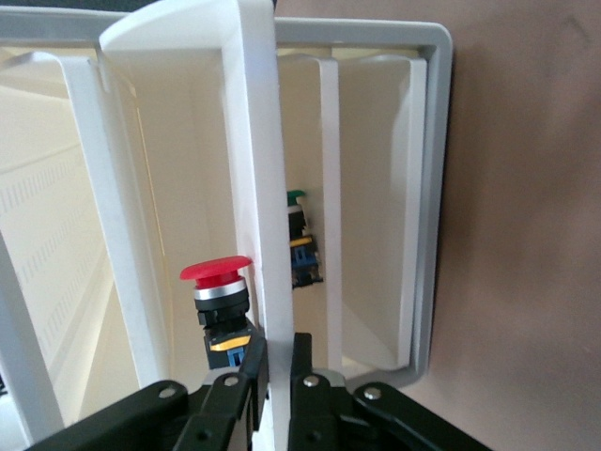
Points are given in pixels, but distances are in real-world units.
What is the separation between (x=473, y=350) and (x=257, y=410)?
0.635 feet

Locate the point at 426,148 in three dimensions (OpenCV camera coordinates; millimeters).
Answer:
(89, -58, 262)

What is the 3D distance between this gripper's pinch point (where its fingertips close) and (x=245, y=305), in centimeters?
3.3

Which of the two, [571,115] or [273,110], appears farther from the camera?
[571,115]

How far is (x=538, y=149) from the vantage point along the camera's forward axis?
7.72 inches

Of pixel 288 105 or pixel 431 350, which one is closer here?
pixel 288 105

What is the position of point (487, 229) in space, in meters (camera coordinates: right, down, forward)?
(0.120, 0.000, 0.236)

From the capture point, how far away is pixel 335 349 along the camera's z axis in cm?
28.8

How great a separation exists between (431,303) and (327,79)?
192mm

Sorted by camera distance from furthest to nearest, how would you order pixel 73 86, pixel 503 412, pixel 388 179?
pixel 388 179 → pixel 503 412 → pixel 73 86

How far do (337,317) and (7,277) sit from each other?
210 millimetres

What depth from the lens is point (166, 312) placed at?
25.9cm

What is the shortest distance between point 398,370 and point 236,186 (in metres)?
0.226

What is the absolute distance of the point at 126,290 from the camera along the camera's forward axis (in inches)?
8.05

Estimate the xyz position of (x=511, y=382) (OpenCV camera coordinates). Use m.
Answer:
(0.134, 0.099, 0.233)

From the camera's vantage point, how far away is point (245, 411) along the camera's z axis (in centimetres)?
10.6

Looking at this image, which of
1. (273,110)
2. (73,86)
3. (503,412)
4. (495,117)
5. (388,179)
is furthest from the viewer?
(388,179)

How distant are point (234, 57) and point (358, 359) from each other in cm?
28.5

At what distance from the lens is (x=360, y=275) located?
14.17 inches

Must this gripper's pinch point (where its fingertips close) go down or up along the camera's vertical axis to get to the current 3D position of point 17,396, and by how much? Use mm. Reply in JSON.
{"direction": "down", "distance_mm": 34}

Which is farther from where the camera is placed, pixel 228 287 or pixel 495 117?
pixel 495 117

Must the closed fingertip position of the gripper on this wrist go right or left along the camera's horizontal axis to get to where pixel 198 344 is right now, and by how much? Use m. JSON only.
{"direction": "left", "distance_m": 0.068}

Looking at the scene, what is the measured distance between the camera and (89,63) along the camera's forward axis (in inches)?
6.67

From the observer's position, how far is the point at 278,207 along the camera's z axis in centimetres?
13.8

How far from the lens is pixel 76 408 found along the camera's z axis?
0.278m

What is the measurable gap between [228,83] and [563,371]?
0.234 m

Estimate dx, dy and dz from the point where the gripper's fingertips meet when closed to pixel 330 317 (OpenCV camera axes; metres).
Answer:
(0.031, 0.004, 0.113)
